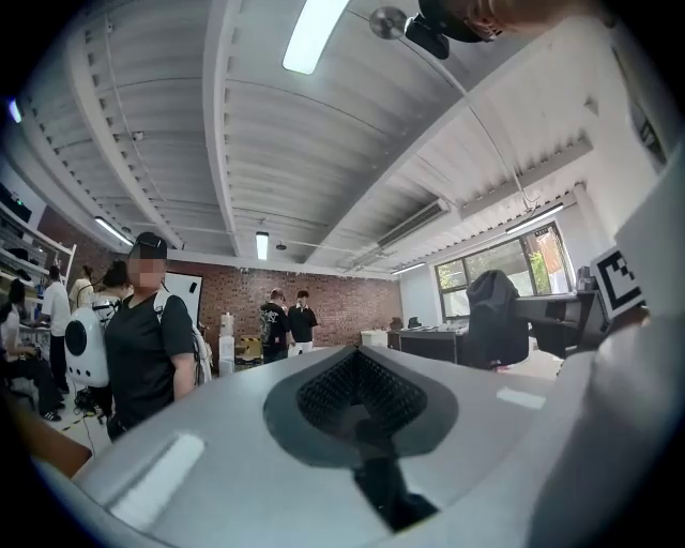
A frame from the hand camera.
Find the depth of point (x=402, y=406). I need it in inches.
2.6 inches.
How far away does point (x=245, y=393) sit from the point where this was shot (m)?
0.053 meters.
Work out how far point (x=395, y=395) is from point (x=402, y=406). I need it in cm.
0.7 centimeters.
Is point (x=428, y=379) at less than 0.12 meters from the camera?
Yes.
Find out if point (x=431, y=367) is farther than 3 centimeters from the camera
Yes.
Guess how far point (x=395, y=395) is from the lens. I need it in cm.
7.1 centimeters.
